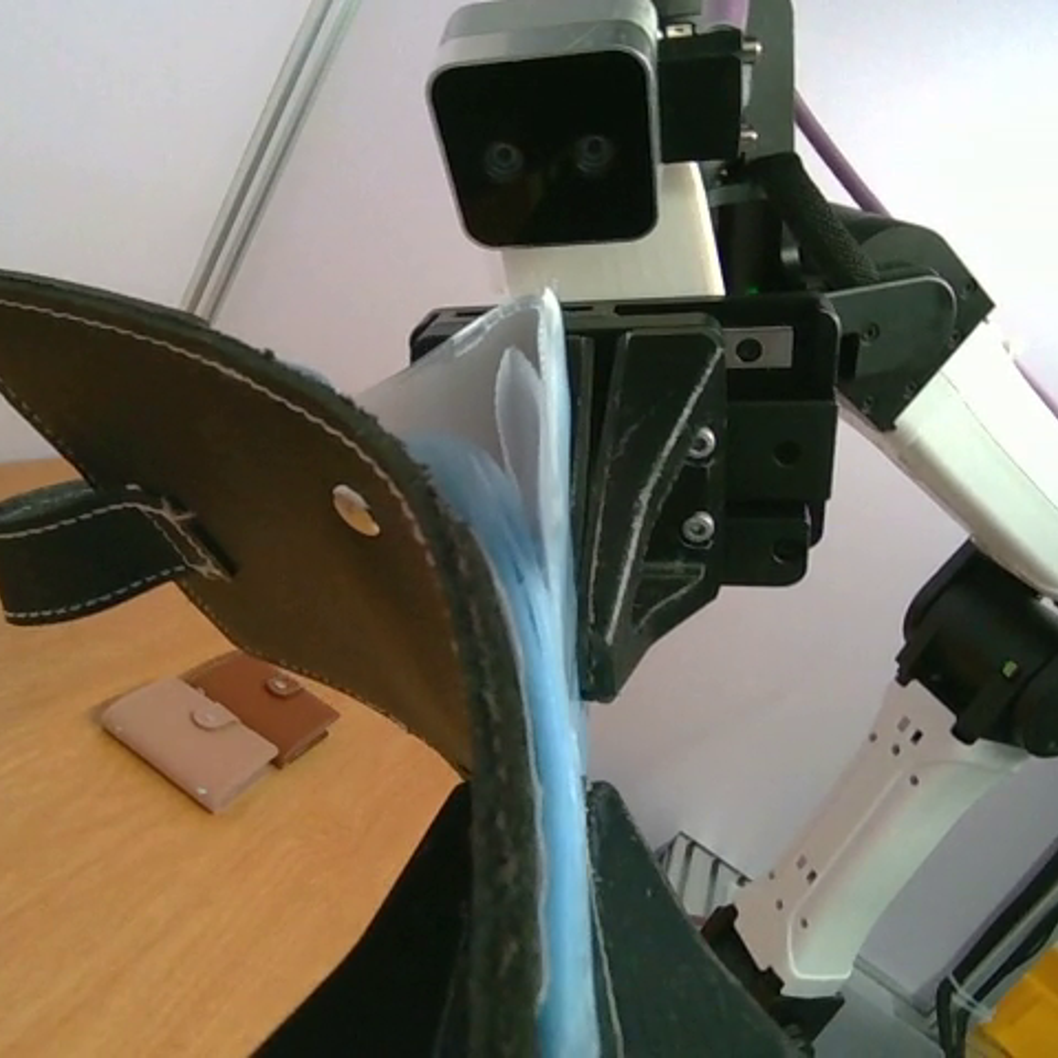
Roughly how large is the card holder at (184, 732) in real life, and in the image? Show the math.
Real size ≈ 11.0 cm
Edge pixels: (132, 692), (250, 785)
Apparent size = √((250 - 132)² + (785 - 692)²) = 150 px
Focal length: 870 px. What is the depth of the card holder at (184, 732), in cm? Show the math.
Distance = focal length · real size / apparent size = 870 · 11.0 / 150 = 63.8 cm
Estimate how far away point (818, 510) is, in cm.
20.9
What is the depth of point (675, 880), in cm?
79.8
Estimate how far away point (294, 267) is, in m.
0.891
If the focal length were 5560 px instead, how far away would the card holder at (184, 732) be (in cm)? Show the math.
Distance = focal length · real size / apparent size = 5560 · 11.0 / 150 = 407.7 cm
